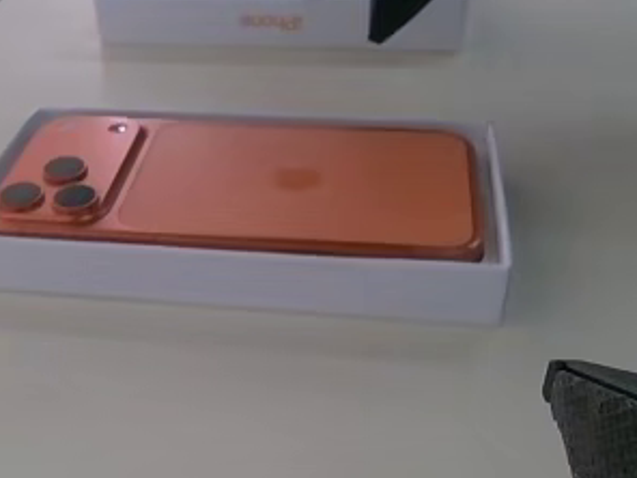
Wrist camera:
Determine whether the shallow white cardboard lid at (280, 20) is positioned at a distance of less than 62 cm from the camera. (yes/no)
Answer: Yes.
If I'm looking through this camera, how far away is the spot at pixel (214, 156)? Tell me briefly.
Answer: Somewhere near 29.9 cm.
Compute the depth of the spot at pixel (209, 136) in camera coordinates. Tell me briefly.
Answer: Estimated at 31.0 cm.
